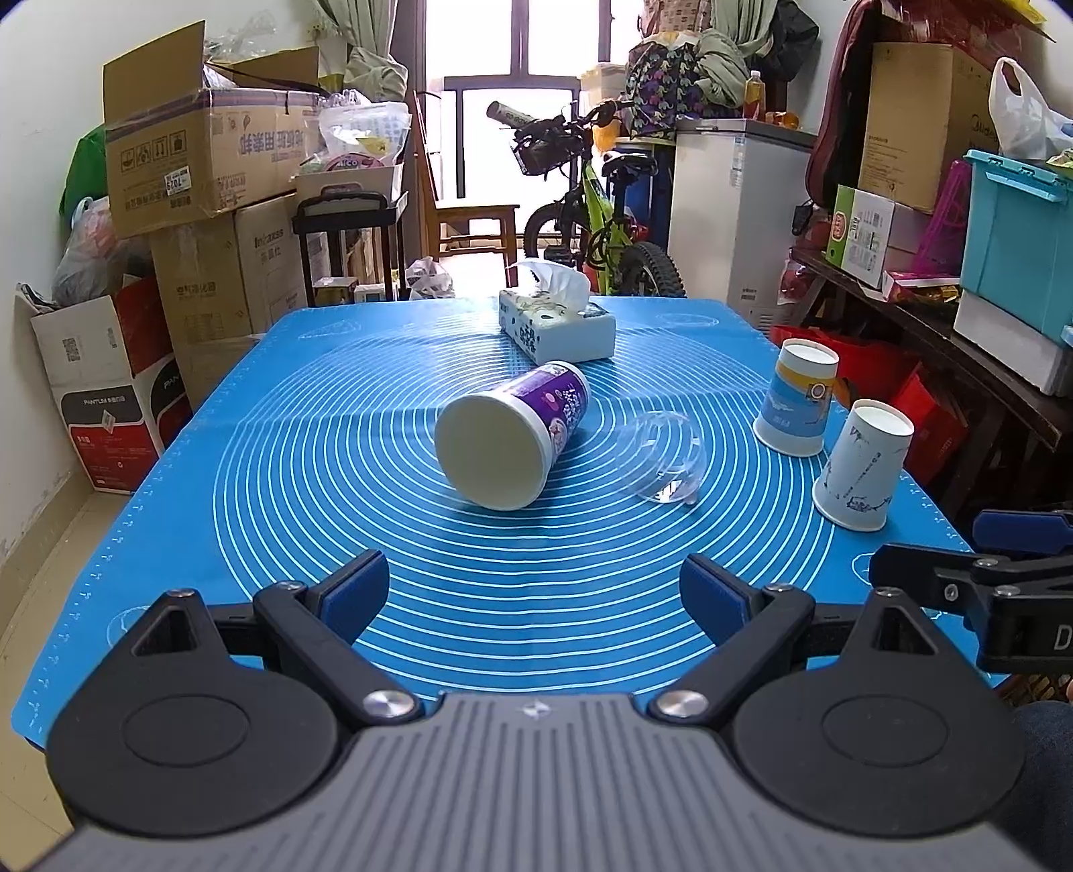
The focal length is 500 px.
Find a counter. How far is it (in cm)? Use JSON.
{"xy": [202, 483], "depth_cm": 34.0}
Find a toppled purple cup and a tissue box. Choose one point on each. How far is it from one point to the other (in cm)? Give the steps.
Toppled purple cup: at (514, 437), depth ≈ 30.2 cm
Tissue box: at (557, 322), depth ≈ 49.4 cm
Gap in the image plane ≈ 12.0 cm
Depth gap = 49.4 - 30.2 = 19.2 cm
Distance = √(gap in the image plane² + depth gap²) = √(12.0² + 19.2²) = 22.6 cm
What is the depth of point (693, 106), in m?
1.700
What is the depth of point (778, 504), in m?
0.337
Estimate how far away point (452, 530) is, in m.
0.315
